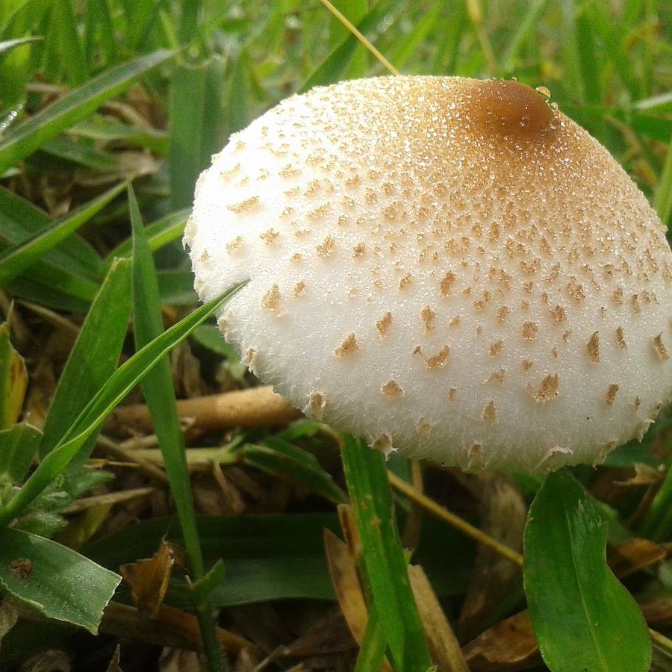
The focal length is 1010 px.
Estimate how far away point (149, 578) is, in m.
0.146
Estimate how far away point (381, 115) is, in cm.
14.6
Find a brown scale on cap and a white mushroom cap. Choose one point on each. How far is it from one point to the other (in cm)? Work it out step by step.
Brown scale on cap: at (509, 111), depth: about 15.1 cm
White mushroom cap: at (444, 272), depth: about 13.1 cm
Offset across the image: about 2.7 cm
Depth offset = 15.1 - 13.1 = 2.0 cm
Distance = sqrt(offset across the image^2 + depth offset^2) = sqrt(2.7^2 + 2.0^2) = 3.4 cm
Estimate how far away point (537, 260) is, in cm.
13.6
